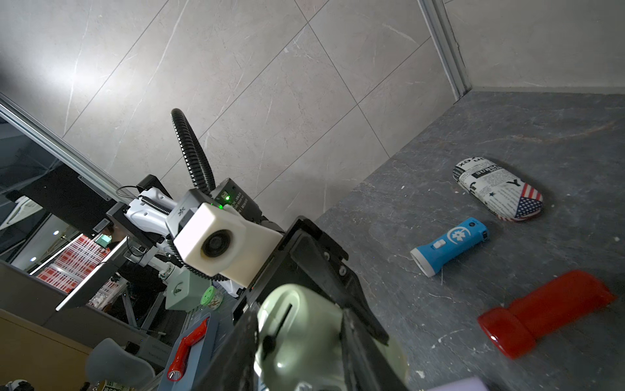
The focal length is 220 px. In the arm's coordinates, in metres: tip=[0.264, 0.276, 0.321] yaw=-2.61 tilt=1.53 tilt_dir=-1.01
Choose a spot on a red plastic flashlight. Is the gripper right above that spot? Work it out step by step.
Red plastic flashlight: at (515, 322)
Where the gripper would land: below the picture
Error right in the picture: about 0.104 m
Error up in the picture: about 0.093 m
Picture right, in the arm's axes = (cos(yaw), sin(yaw)) = (cos(-2.61), sin(-2.61)) = (-0.862, -0.507)
Picture up, in the arm's axes = (-sin(yaw), cos(yaw)) = (0.507, -0.862)
Move = error right * picture right + error up * picture up = 0.104 * (-0.862, -0.507) + 0.093 * (0.507, -0.862) = (-0.042, -0.133) m
New position = tip + move = (0.264, 0.276) + (-0.042, -0.133) = (0.222, 0.143) m
Distance to move = sqrt((-0.042)^2 + (-0.133)^2) = 0.139 m
Lined up (within 0.02 m)? 0.139 >= 0.02, so no
